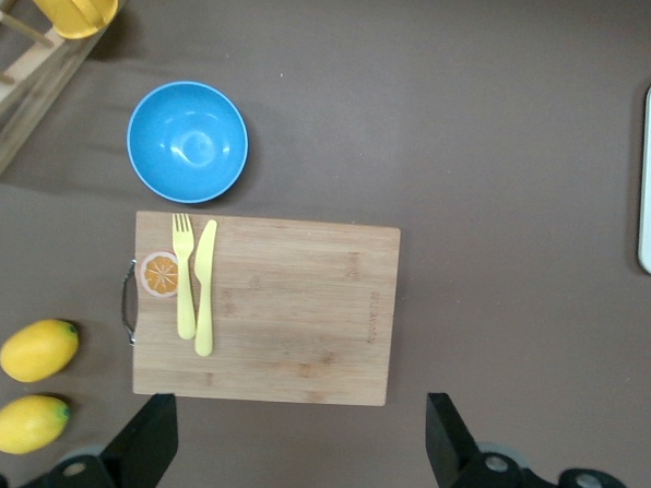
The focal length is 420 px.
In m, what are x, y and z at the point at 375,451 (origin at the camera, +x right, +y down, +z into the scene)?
(0.068, 0.285, 0.579)

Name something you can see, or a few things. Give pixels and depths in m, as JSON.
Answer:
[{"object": "cutting board", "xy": [294, 305], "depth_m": 0.541}]

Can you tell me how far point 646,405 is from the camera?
1.926ft

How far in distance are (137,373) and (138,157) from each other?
0.276 meters

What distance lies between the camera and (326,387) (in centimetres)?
55.5

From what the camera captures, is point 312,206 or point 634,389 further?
point 634,389

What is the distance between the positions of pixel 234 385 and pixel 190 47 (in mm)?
430

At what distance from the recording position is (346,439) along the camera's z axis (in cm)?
57.6

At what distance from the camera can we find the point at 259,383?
1.810ft

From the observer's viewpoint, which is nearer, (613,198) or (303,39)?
(303,39)

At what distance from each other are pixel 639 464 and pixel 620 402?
3.88 inches

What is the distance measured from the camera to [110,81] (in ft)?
1.698

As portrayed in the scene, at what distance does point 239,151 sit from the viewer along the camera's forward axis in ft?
1.632

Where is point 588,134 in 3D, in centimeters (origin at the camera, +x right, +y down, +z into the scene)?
(34.2, -14.2, 54.4)

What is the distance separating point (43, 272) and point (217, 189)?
259 mm

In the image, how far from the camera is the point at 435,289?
1.834 feet

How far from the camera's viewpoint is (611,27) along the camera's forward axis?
0.531 m

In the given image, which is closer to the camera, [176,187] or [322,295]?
[176,187]
